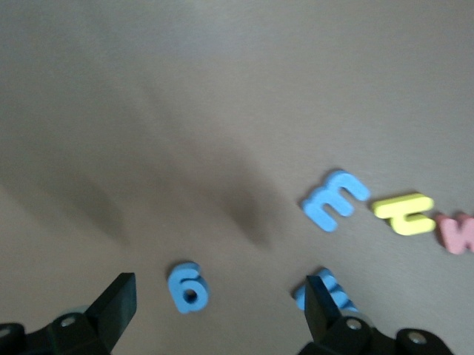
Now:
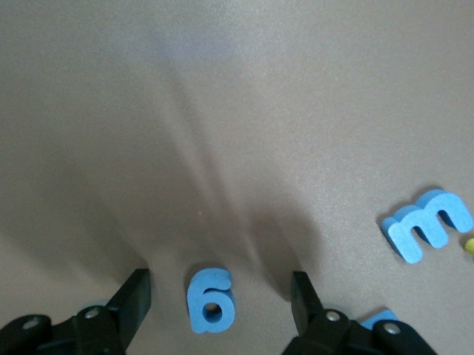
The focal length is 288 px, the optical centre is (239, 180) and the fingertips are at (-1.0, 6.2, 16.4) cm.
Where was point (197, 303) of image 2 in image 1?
[177, 291]
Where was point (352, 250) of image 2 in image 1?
[283, 229]
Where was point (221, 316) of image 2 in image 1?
[197, 298]
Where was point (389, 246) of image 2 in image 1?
[310, 221]
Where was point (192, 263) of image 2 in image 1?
[168, 262]
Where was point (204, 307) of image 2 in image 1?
[183, 293]
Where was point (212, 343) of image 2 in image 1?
[196, 319]
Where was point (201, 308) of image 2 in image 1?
[181, 294]
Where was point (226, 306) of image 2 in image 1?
[199, 290]
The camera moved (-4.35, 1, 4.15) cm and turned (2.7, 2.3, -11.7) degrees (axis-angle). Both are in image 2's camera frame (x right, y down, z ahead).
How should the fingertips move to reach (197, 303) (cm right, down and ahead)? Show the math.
Match in image 1: (177, 291)
Lens distortion: small
With the camera's turn undone = (177, 291) rotated by (-2.7, -2.3, 11.7) degrees = (140, 291)
Disparity in x = 140 − 197 = -57 px
Pixels from centre = 140 − 239 = -99 px
Depth = (focal length × move right − pixels from centre × move ahead) ÷ disparity = (288 × (-4.35) − (-99) × 4.15) ÷ (-57) = (-1252.8 − (-410.85)) ÷ (-57) = -841.95 ÷ (-57) = 14.8 cm
Right of the camera = (x − centre x) × depth ÷ focal length = (197 − 239) × 14.8 ÷ 288 = -2.2 cm
Down from the camera = (y − centre y) × depth ÷ focal length = (303 − 180) × 14.8 ÷ 288 = 6.3 cm
Offset = (right, down, depth) − fingertips = (-2.2, 6.3, 14.8) − (-1.0, 6.2, 16.4) = (-1.2, 0.1, -1.6) cm
Between the fingers? yes
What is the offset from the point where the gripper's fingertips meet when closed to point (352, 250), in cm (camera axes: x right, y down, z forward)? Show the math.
Match in image 1: (283, 229)
Lens distortion: small
With the camera's turn undone = (283, 229) rotated by (-2.7, -2.3, 11.7) degrees = (259, 250)
Disparity in x = 259 − 352 = -93 px
Pixels from centre = 259 − 239 = 20 px
Depth = (focal length × move right − pixels from centre × move ahead) ÷ disparity = (288 × (-4.35) − 20 × 4.15) ÷ (-93) = (-1252.8 − 83) ÷ (-93) = -1335.8 ÷ (-93) = 14.4 cm
Right of the camera = (x − centre x) × depth ÷ focal length = (352 − 239) × 14.4 ÷ 288 = 5.7 cm
Down from the camera = (y − centre y) × depth ÷ focal length = (250 − 180) × 14.4 ÷ 288 = 3.5 cm
Offset = (right, down, depth) − fingertips = (5.7, 3.5, 14.4) − (-1.0, 6.2, 16.4) = (6.7, -2.7, -2.0) cm
Between the fingers? no
